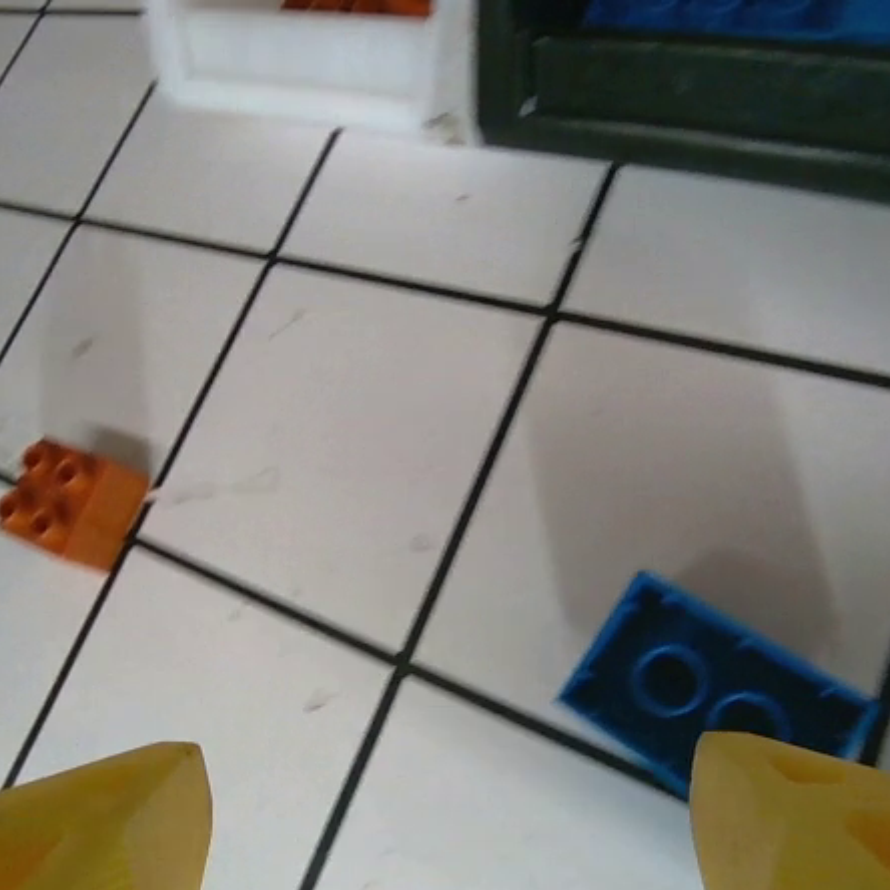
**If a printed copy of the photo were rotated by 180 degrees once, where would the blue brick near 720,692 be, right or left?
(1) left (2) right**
1

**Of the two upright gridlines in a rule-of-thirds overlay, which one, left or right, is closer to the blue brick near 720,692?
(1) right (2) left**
1

